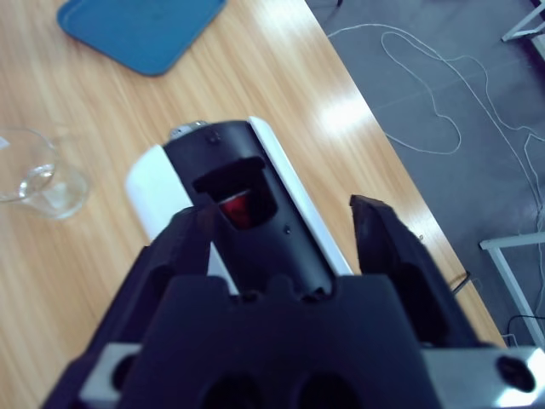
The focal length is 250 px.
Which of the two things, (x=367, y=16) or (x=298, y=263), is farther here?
(x=367, y=16)

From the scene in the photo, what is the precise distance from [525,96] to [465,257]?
186.5 cm

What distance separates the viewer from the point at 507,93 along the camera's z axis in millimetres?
2095

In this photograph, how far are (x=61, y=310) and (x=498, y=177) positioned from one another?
2367 mm

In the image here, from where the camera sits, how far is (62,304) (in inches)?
10.57

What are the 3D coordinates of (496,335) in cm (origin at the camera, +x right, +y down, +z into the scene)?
(38.1, 20.9, 43.5)

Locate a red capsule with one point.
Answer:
[236, 210]

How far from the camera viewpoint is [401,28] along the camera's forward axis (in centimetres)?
185.2

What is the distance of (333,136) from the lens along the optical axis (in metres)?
0.43

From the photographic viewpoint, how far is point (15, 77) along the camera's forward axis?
306mm

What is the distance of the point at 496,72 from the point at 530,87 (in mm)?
485

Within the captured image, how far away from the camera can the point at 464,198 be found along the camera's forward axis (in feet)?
5.27

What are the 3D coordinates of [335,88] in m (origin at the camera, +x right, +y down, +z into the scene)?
(0.102, -0.235, 0.462)

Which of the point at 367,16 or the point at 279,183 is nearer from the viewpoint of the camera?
the point at 279,183

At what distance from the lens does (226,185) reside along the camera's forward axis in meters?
0.14

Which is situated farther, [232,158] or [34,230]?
[34,230]

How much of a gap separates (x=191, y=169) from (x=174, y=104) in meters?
0.29

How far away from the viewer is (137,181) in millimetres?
129
